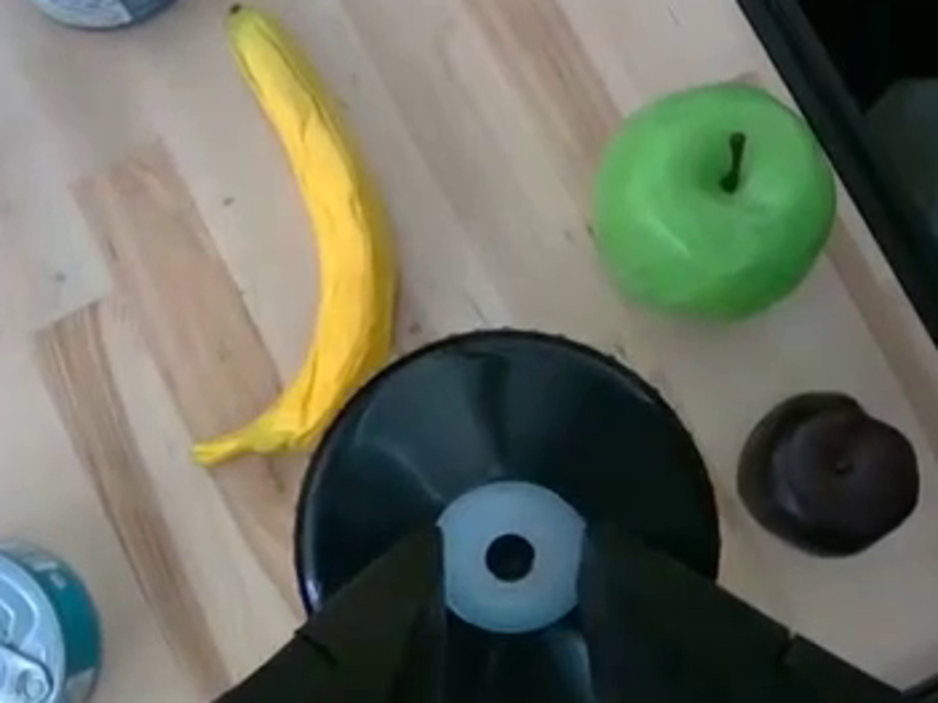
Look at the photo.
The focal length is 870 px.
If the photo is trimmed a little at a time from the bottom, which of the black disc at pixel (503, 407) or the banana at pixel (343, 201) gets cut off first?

The black disc.

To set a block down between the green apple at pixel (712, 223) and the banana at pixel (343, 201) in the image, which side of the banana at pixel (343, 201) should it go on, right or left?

Right.

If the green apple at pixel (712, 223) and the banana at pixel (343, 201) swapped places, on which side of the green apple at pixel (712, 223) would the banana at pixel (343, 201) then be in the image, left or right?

Right.

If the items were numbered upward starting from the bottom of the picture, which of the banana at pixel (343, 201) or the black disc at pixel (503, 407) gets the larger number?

The banana.

